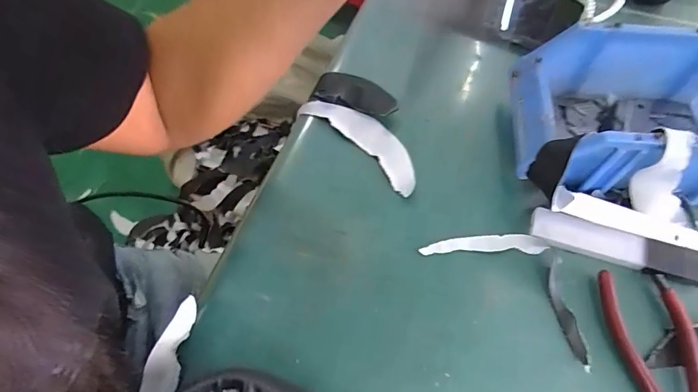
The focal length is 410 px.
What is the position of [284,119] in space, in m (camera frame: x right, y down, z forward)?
(-0.146, -0.174, 0.921)

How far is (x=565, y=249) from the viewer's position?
307mm

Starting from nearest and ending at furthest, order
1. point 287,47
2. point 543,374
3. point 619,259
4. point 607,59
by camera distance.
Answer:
1. point 287,47
2. point 543,374
3. point 619,259
4. point 607,59

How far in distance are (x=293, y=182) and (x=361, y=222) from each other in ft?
0.226

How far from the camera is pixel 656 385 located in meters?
0.262

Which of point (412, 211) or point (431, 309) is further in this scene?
point (412, 211)

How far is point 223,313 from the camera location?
0.295 m

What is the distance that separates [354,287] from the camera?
0.302 m

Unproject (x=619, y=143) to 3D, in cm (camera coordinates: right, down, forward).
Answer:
(18.0, -3.5, 27.1)

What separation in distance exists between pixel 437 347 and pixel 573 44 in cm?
26.6

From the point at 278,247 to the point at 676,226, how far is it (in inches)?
12.04

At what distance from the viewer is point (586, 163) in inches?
11.75

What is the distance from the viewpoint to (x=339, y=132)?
14.44 inches

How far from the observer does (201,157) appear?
0.933m

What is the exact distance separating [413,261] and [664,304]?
0.177m

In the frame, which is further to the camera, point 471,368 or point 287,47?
point 471,368

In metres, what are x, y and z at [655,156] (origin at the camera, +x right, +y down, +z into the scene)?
(0.208, -0.027, 0.276)

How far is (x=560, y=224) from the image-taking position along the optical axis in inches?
12.26

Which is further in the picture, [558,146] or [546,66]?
[546,66]

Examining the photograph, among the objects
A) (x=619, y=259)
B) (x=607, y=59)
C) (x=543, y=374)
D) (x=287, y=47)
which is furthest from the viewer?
(x=607, y=59)

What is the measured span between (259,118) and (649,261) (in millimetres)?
794

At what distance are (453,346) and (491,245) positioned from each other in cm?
8.2

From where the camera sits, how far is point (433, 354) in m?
0.280
